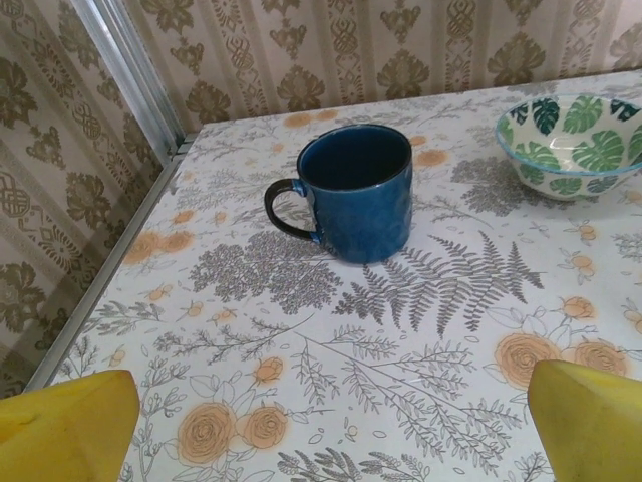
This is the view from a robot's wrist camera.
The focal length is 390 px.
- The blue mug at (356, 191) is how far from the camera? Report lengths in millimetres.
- 267 millimeters
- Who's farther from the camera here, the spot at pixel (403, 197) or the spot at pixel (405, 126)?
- the spot at pixel (405, 126)
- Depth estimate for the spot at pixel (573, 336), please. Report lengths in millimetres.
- 256 millimeters
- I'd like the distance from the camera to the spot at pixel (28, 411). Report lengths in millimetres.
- 73 millimeters
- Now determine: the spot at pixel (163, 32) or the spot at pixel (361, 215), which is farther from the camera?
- the spot at pixel (163, 32)
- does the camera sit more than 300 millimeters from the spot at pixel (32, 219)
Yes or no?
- yes
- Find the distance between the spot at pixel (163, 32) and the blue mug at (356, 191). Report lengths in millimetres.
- 416 millimeters
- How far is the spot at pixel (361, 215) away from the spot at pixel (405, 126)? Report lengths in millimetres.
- 238 millimeters
